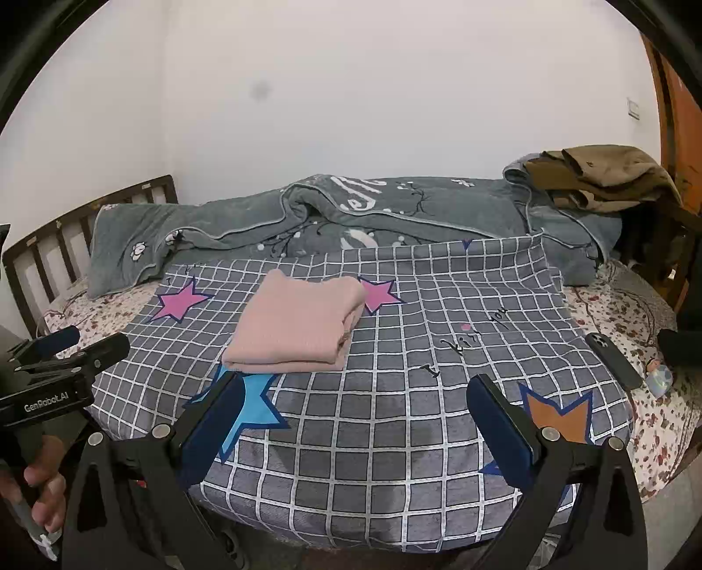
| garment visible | yes |
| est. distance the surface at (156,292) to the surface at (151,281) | 18.7cm |
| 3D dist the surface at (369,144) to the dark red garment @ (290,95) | no dark red garment in this image |
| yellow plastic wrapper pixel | not in this picture |
